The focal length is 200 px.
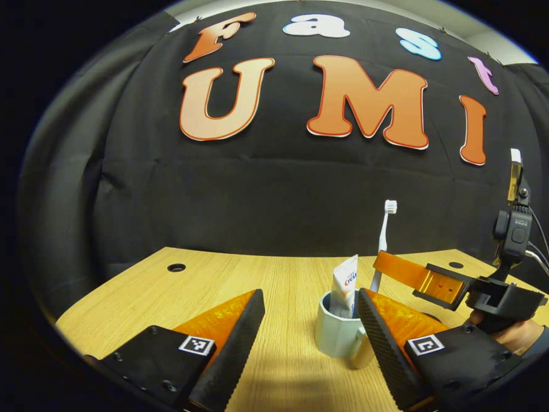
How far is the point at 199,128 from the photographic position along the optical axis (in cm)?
56.9

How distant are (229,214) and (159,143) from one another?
0.405m

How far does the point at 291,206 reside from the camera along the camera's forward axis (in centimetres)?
57.7

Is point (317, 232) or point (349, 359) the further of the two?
point (317, 232)

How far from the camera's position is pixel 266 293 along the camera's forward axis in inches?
15.03

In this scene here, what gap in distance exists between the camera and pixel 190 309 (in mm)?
303

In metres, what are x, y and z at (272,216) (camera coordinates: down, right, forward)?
(0.035, -0.008, 0.592)

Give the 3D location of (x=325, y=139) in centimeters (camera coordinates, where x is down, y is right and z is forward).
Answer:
(-22.2, 14.1, 52.9)

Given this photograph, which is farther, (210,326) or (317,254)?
(317,254)

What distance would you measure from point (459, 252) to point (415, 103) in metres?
0.678

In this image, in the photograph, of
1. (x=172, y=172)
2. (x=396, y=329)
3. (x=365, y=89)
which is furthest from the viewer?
(x=172, y=172)

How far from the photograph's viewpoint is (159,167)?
60.9cm

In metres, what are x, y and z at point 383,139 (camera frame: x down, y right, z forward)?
(-0.235, 0.319, 0.503)

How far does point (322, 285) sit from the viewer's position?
0.414 m

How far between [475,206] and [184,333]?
93.1 cm

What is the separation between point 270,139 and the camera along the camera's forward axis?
55.1 centimetres

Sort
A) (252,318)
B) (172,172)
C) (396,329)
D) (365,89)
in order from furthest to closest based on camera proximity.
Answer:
(172,172), (365,89), (252,318), (396,329)

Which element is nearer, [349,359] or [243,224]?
[349,359]

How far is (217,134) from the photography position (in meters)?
0.567

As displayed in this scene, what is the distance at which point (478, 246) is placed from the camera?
1.630 ft

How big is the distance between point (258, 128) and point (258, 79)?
0.209m

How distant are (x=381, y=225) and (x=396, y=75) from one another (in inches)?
24.08

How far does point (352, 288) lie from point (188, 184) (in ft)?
1.921
